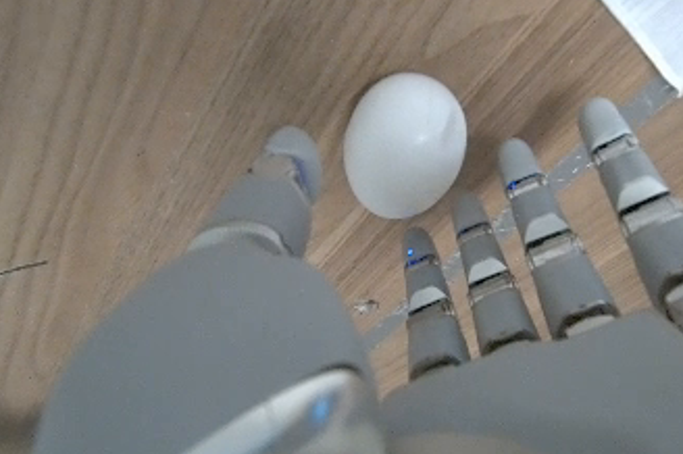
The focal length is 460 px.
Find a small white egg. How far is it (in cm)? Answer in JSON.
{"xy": [405, 144], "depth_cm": 15.5}
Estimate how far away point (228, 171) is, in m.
0.19
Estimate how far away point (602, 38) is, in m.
0.18
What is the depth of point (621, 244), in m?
0.30
